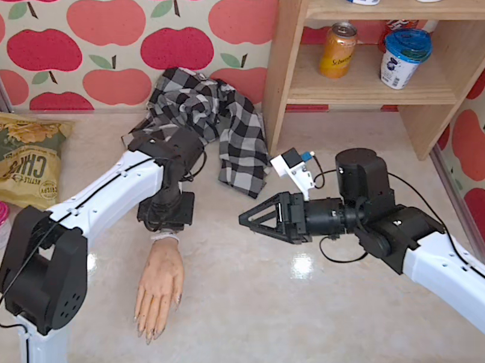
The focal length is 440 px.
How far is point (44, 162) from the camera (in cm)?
103.9
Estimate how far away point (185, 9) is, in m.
1.037
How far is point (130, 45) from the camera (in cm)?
110.9
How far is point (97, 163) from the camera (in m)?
1.130
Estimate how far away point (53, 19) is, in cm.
105.0
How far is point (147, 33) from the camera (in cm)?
108.9
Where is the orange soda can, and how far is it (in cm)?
(339, 45), 93.1 cm
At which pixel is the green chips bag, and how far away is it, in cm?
(25, 167), 101.6 cm
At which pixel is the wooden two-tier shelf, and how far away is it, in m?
(323, 48), 0.966 m
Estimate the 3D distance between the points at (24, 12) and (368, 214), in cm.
87.4
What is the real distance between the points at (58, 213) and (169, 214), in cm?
28.7
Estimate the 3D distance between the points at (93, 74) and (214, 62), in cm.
32.3
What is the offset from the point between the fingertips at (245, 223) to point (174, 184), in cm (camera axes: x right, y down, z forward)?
-11.6, -6.6, -3.4
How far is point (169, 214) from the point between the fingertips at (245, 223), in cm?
14.2
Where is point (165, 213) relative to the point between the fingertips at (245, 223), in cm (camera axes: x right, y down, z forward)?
-13.6, -0.8, 5.4
